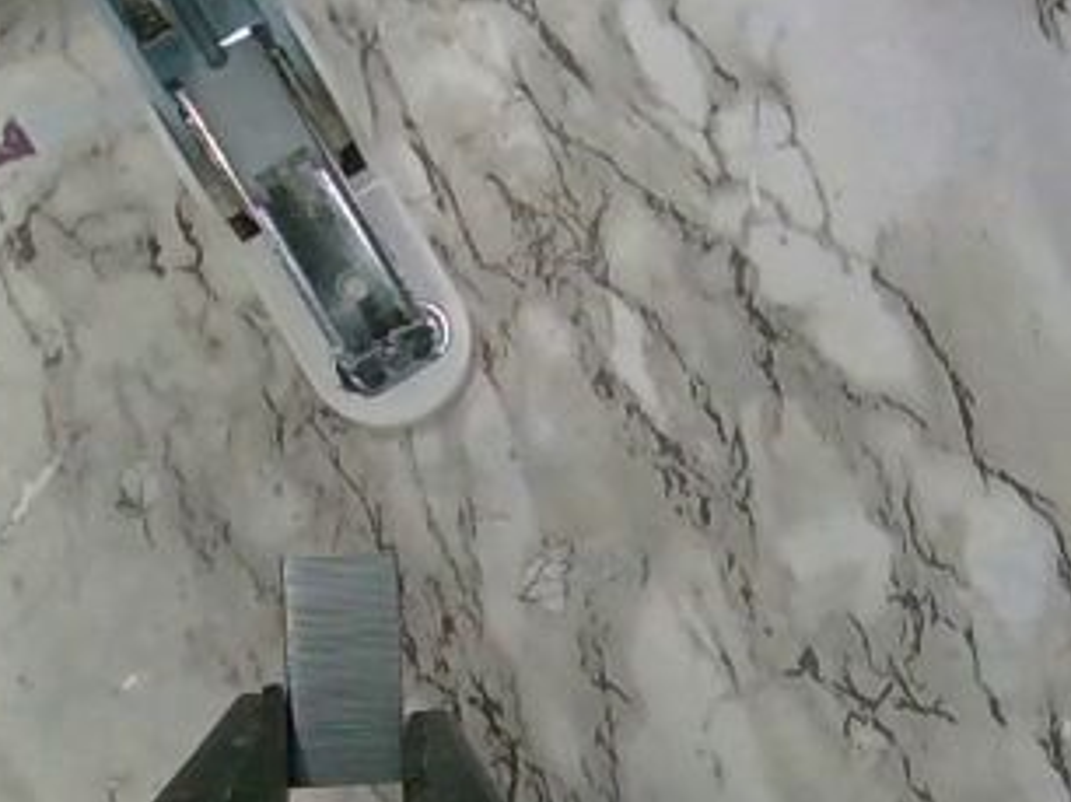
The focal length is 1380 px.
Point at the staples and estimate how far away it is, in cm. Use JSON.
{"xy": [348, 670], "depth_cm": 14.8}
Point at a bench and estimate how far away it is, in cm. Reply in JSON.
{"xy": [855, 488], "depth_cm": 21.7}
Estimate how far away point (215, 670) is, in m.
0.23
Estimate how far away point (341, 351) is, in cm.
21.5
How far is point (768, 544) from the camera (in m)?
0.22
